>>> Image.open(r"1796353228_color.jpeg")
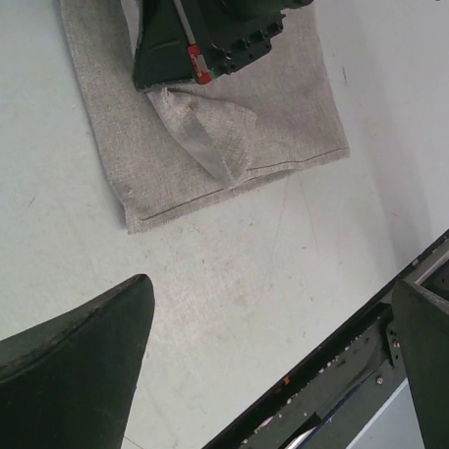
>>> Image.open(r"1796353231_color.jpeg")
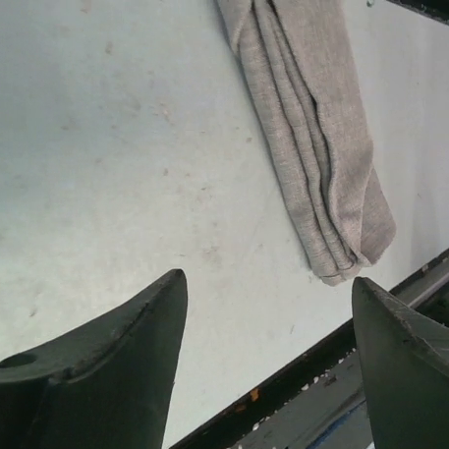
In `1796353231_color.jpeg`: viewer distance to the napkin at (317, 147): 0.279 metres
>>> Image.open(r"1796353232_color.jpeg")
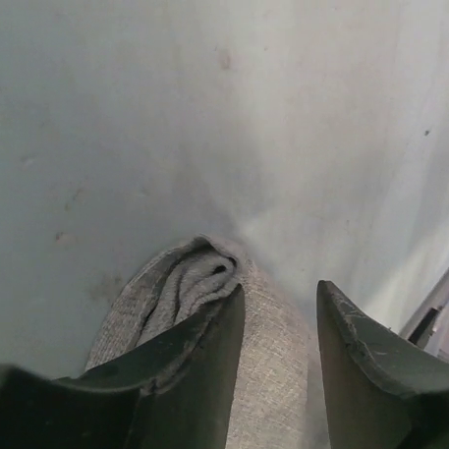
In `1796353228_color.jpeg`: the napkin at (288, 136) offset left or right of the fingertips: Right: 0.016 metres
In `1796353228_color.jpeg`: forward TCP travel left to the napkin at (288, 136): 0.266 metres
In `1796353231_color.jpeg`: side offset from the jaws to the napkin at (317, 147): Right: 0.030 metres
